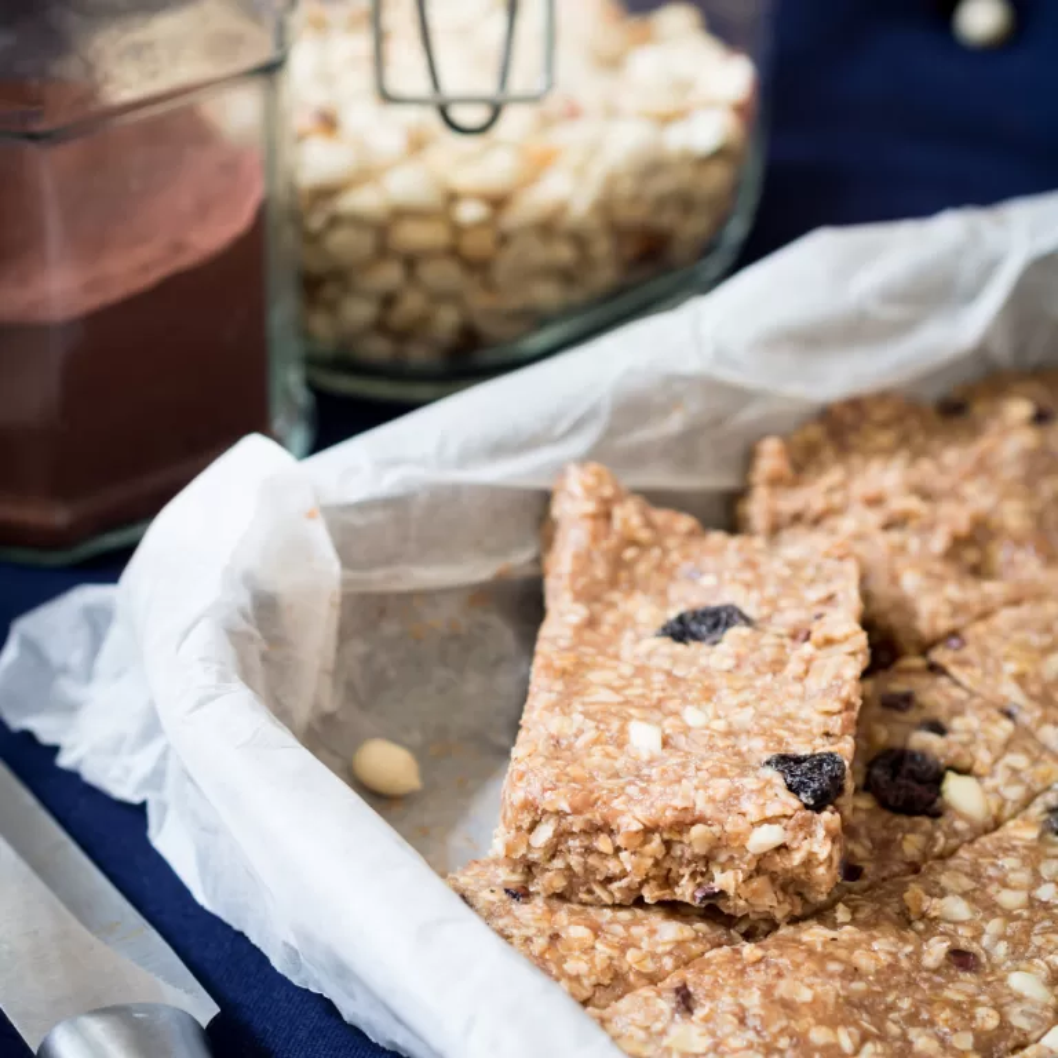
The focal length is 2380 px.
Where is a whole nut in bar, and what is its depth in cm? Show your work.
Pixel: (386, 768)
Edge pixels: (356, 752), (422, 787)
Size in pixels = √((422 - 356)² + (787 - 752)²) = 75 px
True size ≈ 1.1 cm
Depth = focal length × true size / size in pixels = 2380 × 1.1 / 75 = 34.9 cm
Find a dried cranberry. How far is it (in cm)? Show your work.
Pixel: (704, 624)
Edge pixels: (657, 634), (750, 617)
Size in pixels = √((750 - 657)² + (634 - 617)²) = 95 px
True size ≈ 1.4 cm
Depth = focal length × true size / size in pixels = 2380 × 1.4 / 95 = 35.1 cm
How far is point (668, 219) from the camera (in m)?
0.44
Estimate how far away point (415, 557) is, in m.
0.37
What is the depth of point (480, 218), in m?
0.41
